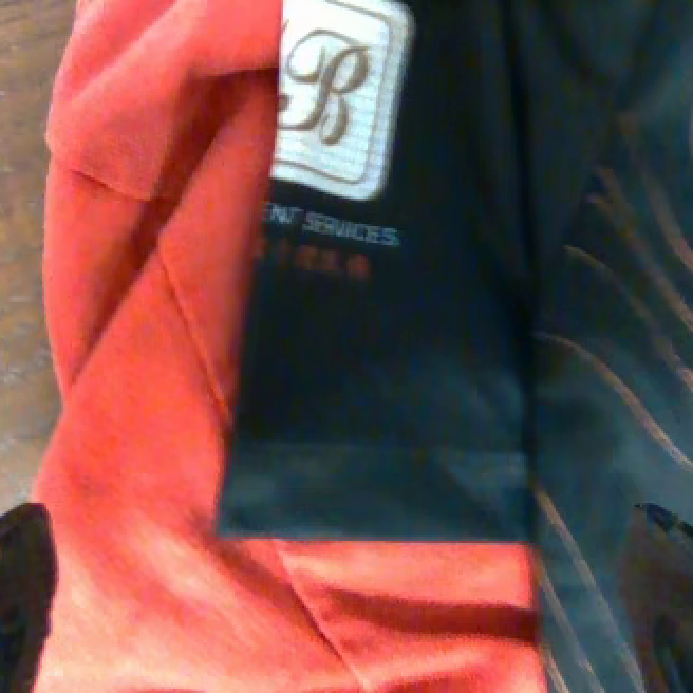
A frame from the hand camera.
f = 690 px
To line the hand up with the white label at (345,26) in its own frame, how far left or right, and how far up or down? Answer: right: 1 millimetre / up: 66 millimetres
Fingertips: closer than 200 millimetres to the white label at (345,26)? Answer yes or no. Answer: yes
